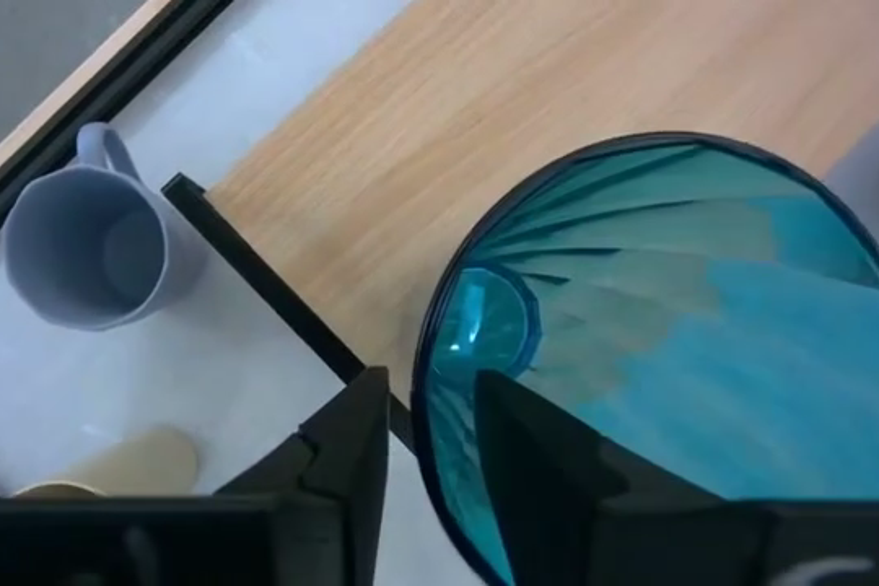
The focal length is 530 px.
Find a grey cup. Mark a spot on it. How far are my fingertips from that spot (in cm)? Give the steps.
Where the fingertips would meet: at (434, 390), depth ≈ 11.0 cm
Grey cup: at (88, 246), depth ≈ 35.8 cm
Ahead = object depth − fingertip depth = 35.8 − 11.0 = 24.8 cm
Right of the fingertips ≈ -21.3 cm
Down from the fingertips ≈ -5.4 cm
Distance = √(ahead² + right² + down²) = √(24.8² + (-21.3)² + (-5.4)²) = 33.1 cm
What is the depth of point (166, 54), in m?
0.40
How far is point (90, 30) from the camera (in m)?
1.22
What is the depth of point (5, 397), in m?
0.39
